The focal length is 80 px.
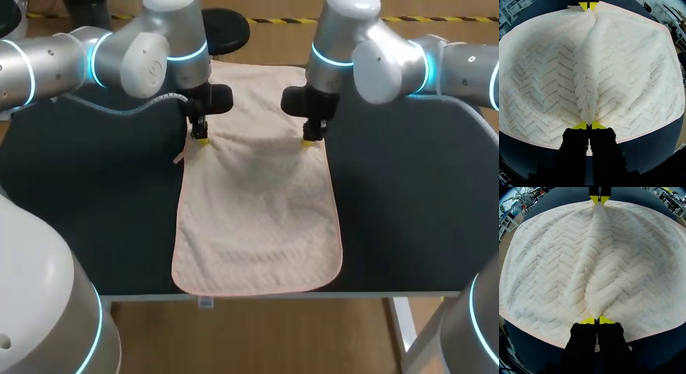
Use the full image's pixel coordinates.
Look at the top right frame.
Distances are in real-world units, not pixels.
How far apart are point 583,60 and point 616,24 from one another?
13.4cm

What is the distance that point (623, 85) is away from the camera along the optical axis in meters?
0.118

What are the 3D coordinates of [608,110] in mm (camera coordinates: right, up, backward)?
(21, -23, -107)

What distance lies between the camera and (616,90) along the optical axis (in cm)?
11.5

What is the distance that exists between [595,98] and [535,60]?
0.444 feet

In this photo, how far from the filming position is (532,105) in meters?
0.109

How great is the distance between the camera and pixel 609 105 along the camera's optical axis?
109mm

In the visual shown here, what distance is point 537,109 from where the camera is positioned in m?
0.108

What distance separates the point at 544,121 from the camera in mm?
107

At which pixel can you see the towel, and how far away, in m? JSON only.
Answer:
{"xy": [542, 78], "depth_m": 0.117}

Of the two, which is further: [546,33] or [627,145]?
[546,33]

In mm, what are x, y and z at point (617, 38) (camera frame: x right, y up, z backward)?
(51, 113, -134)

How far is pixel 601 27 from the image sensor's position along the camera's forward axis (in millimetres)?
128

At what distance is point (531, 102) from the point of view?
4.31 inches

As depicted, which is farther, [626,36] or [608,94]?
[626,36]

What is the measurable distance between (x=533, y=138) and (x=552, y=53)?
0.518 feet

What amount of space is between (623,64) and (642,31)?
0.429 feet
